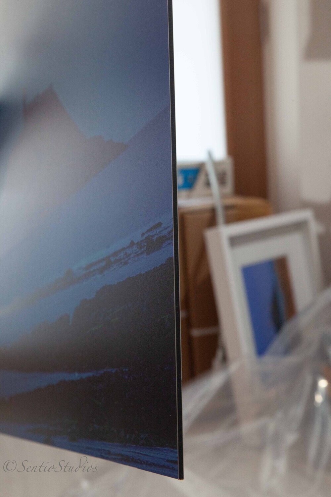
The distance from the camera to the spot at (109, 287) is 58.8 cm.
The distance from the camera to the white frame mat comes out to 149.3 cm.
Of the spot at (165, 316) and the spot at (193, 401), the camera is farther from the spot at (193, 401).
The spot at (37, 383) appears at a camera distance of 62.3 cm.
